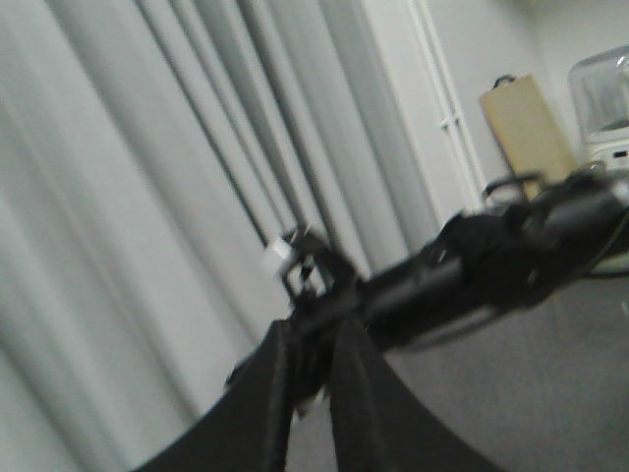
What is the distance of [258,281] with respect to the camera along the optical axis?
0.773 meters

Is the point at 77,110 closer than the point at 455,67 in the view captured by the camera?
Yes

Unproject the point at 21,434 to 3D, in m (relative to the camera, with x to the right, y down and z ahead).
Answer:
(-0.315, 0.233, 0.522)

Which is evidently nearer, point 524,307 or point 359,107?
point 524,307

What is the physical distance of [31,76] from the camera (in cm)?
59.3

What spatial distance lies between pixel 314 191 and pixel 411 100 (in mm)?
318

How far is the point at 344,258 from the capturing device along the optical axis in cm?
35.5

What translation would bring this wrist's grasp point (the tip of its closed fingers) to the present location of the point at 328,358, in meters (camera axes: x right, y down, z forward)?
(0.010, 0.066, 0.221)

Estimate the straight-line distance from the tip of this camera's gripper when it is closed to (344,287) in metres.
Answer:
0.244

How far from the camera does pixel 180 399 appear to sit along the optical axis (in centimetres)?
67.3

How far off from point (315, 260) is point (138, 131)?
17.29 inches

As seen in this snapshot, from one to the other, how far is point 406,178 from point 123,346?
2.053ft

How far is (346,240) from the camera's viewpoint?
0.874 meters

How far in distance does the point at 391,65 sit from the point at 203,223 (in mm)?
521

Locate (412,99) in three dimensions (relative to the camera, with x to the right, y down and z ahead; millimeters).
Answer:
(203, -244, 1017)

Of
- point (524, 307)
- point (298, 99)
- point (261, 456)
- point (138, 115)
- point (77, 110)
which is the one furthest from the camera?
point (298, 99)

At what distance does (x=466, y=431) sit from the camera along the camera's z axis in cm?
63.0

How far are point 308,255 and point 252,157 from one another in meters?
0.456

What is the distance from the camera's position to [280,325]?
0.107 metres

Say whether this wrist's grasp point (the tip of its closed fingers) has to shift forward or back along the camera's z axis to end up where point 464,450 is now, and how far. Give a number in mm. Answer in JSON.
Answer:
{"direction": "back", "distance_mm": 49}

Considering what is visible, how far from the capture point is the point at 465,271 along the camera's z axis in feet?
1.061

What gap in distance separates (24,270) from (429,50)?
865mm

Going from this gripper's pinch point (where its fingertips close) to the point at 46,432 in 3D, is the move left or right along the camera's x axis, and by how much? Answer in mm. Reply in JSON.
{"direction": "left", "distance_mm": 299}

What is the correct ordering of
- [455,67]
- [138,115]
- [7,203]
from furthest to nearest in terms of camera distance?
[455,67], [138,115], [7,203]

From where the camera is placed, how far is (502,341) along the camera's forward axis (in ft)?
2.619

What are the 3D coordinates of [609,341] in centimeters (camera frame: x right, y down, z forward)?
(42.5, 18.1, 70.6)

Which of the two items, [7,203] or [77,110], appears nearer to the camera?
[7,203]
